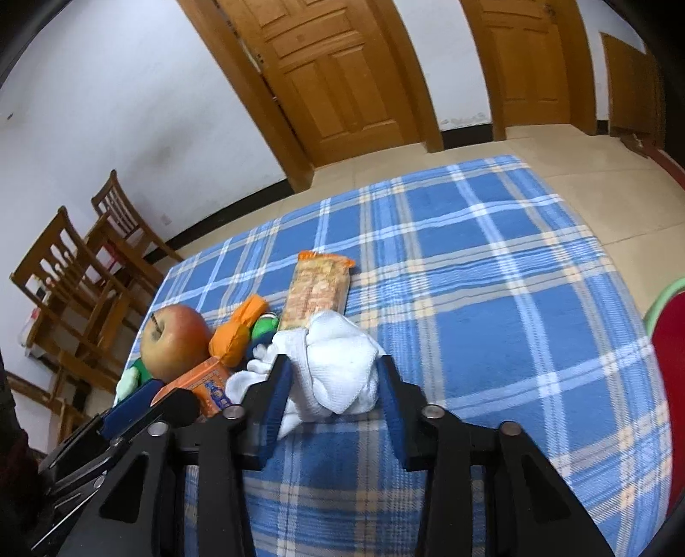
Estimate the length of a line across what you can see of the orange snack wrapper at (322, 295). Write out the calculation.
Real size ≈ 4.5 cm
Endpoints: (289, 287), (346, 301)
Apparent size = sqrt((346 - 289)^2 + (301 - 287)^2) = 59 px
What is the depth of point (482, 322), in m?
0.142
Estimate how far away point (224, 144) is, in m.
1.350
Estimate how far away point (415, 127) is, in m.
1.411
